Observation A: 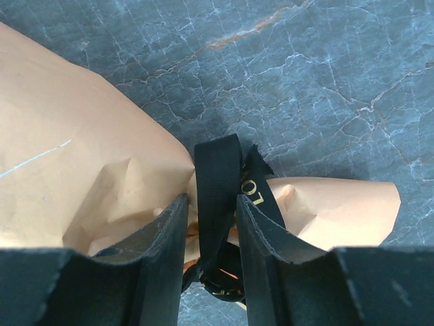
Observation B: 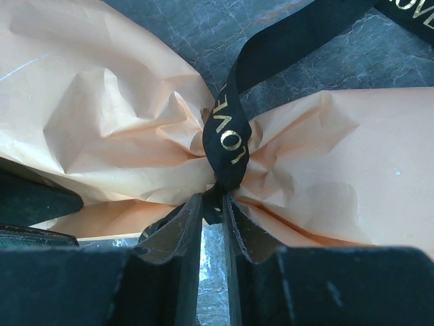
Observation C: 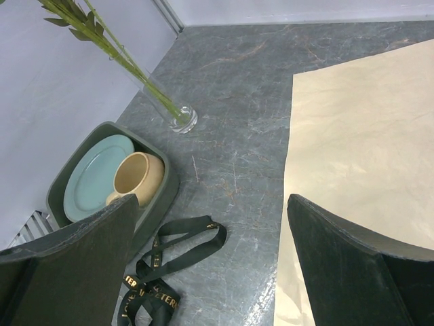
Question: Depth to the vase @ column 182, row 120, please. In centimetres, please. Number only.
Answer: 58.1

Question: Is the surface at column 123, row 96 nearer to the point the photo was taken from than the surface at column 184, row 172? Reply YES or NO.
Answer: NO

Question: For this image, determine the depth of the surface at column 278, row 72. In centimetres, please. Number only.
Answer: 54.3

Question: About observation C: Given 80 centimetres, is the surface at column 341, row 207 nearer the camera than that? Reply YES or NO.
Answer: YES

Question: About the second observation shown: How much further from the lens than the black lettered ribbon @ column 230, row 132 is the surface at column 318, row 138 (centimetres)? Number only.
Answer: 2.4

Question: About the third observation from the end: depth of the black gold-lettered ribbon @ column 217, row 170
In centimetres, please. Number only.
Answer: 14.6

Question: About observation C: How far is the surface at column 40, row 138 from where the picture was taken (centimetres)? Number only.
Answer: 71.8

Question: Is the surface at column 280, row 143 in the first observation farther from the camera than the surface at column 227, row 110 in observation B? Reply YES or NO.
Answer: YES

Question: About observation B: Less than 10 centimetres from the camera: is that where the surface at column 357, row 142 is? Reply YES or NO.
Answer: NO

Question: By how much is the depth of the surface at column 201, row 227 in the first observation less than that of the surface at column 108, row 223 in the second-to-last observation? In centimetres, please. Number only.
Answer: 6.1

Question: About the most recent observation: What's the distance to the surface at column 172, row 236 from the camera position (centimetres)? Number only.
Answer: 47.9

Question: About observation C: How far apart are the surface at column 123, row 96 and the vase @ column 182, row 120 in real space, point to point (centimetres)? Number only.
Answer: 36.4

